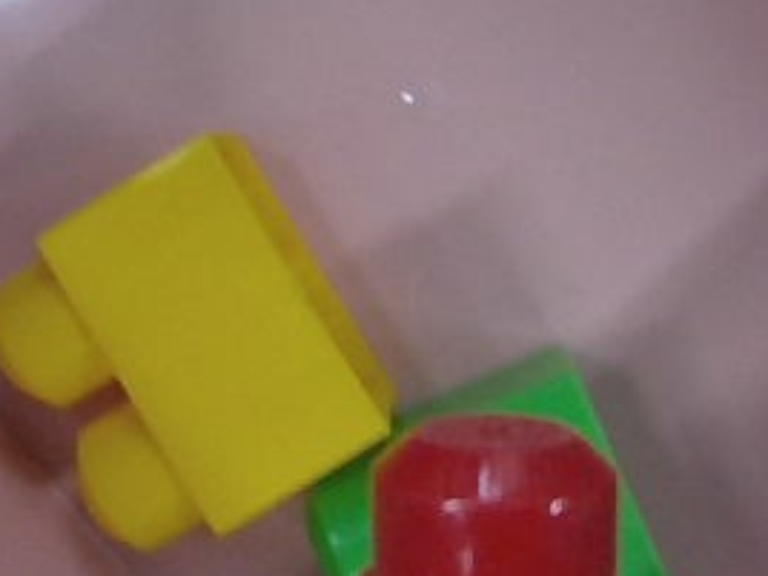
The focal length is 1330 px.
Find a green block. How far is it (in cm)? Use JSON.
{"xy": [543, 385], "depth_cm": 24.3}
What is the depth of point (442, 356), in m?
0.274
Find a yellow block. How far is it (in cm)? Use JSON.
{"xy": [199, 296], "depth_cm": 24.2}
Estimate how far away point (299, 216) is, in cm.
27.4
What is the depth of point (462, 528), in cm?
13.9
